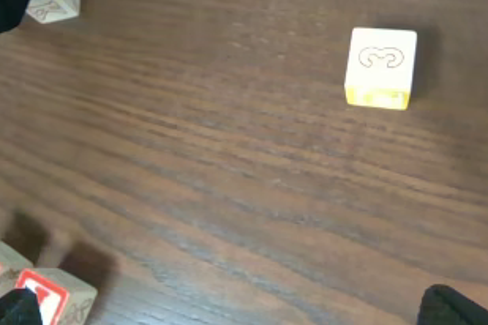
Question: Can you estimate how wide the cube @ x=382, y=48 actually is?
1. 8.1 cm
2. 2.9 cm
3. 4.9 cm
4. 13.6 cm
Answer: 2. 2.9 cm

